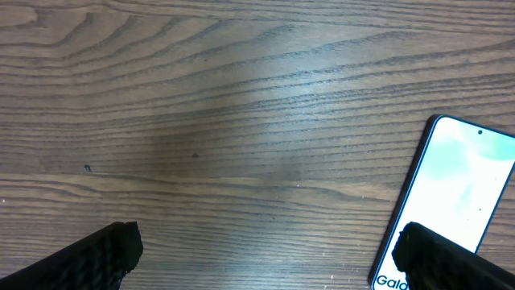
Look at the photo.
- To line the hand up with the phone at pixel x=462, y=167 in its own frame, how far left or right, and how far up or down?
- The gripper should go 162 mm right and 34 mm down.
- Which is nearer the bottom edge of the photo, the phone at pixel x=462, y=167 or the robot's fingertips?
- The robot's fingertips are closer to the bottom edge than the phone at pixel x=462, y=167.
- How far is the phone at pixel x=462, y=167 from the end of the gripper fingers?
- Looks like 196 mm.
